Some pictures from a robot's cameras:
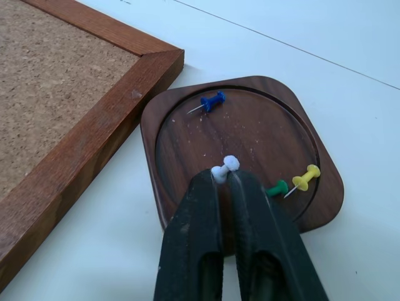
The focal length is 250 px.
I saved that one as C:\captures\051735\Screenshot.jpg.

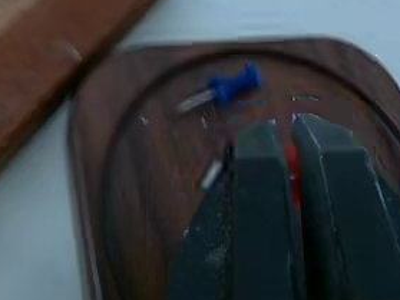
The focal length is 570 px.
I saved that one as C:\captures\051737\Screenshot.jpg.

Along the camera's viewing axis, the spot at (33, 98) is 13 centimeters out.
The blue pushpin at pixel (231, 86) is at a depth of 14 centimeters.
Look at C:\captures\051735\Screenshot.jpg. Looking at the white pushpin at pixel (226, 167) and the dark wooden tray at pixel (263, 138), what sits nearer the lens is the white pushpin.
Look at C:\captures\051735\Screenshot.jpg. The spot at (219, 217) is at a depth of 7 centimeters.
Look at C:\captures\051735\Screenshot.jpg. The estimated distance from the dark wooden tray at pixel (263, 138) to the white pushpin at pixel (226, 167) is 4 centimeters.
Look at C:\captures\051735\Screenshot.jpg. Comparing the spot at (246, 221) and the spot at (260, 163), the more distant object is the spot at (260, 163).
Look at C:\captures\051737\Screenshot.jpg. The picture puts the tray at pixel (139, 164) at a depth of 13 centimeters.
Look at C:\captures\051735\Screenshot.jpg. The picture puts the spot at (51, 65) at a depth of 14 centimeters.
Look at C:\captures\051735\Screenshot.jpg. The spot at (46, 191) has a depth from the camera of 10 centimeters.
